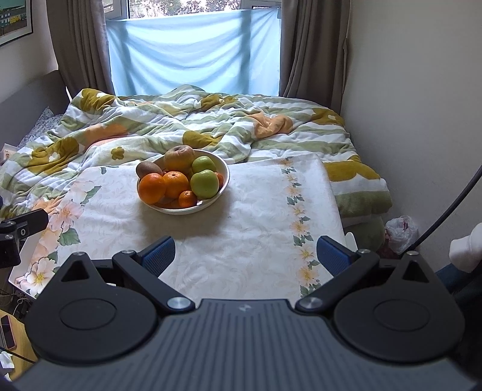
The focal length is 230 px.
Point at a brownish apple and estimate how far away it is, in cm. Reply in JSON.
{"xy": [178, 158], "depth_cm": 45.2}
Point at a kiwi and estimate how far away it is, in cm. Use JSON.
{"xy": [147, 169], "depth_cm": 41.3}
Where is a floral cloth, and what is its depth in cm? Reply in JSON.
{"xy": [256, 225], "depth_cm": 40.0}
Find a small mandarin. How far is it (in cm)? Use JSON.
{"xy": [187, 199], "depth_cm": 40.2}
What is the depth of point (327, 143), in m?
0.914
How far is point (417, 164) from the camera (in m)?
0.658
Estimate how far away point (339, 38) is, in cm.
107.6
